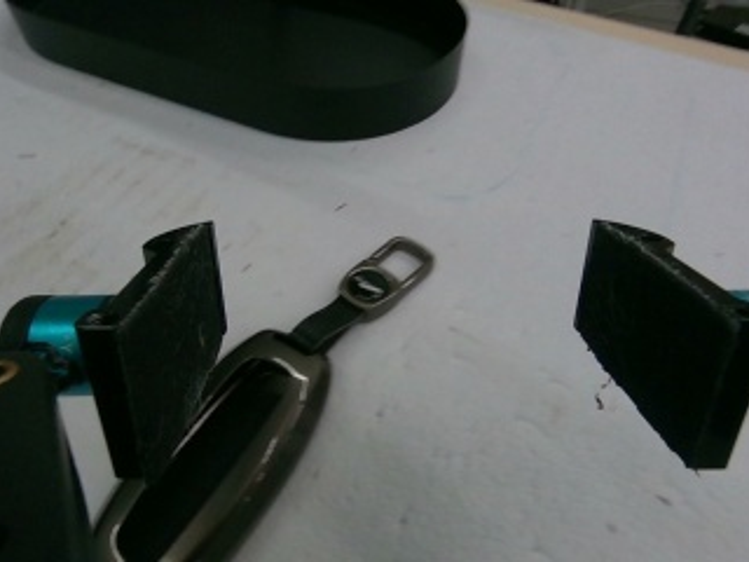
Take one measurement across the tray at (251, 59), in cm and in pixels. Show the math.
True size ≈ 21.3 cm
Opposite edges: (80, 70), (457, 70)
Size in the image = 457 − 80 = 377 px
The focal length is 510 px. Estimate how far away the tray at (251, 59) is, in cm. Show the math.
Depth = focal length × true size / size in the image = 510 × 21.3 / 377 = 28.8 cm
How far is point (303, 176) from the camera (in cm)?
24.1
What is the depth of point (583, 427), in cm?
16.5
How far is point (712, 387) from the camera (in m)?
0.078
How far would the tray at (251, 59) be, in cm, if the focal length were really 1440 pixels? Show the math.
Depth = focal length × true size / size in the image = 1440 × 21.3 / 377 = 81.4 cm
